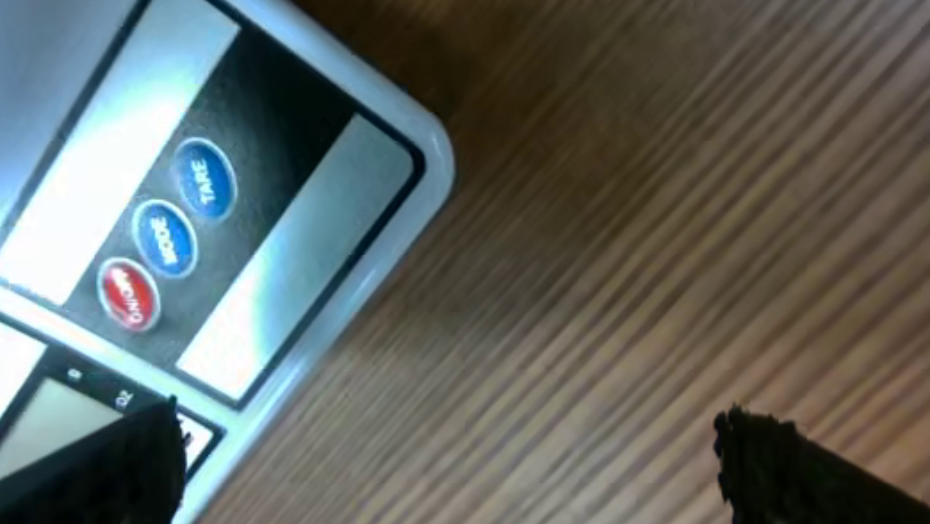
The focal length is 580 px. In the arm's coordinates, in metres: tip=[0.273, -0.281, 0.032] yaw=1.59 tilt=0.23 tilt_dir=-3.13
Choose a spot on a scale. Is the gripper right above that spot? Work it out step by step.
Scale: at (177, 177)
Spot straight below the gripper: (461, 339)
Error right in the image: about -0.052 m
Error up in the image: about 0.040 m
Image right, in the arm's axes = (cos(yaw), sin(yaw)) = (cos(1.59), sin(1.59)) = (-0.019, 1.000)
Image up, in the arm's axes = (-sin(yaw), cos(yaw)) = (-1.000, -0.019)
Move = error right * image right + error up * image up = -0.052 * (-0.019, 1.000) + 0.040 * (-1.000, -0.019) = (-0.039, -0.053) m
Target = tip + move = (0.273, -0.281) + (-0.039, -0.053) = (0.234, -0.334) m
Distance to move = sqrt((-0.039)^2 + (-0.053)^2) = 0.066 m
Lined up (within 0.02 m)? 0.066 >= 0.02, so no
